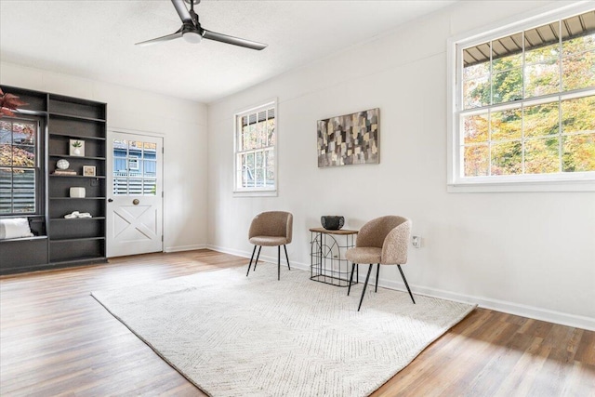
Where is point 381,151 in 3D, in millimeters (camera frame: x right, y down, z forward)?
(955, -538, 3686)

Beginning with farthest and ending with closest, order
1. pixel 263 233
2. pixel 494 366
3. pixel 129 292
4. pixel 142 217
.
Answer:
pixel 142 217 → pixel 263 233 → pixel 129 292 → pixel 494 366

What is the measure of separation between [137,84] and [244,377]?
5.25 meters

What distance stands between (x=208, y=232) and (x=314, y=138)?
3353mm

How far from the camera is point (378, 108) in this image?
12.2ft

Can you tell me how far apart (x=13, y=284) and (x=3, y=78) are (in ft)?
9.44

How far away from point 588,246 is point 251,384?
265cm

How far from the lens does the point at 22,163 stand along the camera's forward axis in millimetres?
4672

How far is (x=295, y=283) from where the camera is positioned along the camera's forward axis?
12.4 ft

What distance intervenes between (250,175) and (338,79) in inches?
91.1

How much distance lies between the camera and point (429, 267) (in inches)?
130

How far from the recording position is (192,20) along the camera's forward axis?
112 inches

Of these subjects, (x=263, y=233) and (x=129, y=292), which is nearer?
(x=129, y=292)

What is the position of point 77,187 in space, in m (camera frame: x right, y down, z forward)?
(-3.43, -0.17, 5.07)

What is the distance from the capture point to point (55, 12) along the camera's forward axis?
10.8ft

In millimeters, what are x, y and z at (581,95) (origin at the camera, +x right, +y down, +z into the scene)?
(2258, -820, 2582)

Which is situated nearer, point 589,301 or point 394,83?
point 589,301

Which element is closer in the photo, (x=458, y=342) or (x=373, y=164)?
(x=458, y=342)

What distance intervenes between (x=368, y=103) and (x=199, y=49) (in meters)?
2.27

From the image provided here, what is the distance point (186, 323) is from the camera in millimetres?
2570

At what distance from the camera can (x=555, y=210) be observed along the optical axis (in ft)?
8.57

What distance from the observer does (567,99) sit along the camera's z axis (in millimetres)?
2652

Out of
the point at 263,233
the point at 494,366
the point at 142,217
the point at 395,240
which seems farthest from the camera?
the point at 142,217
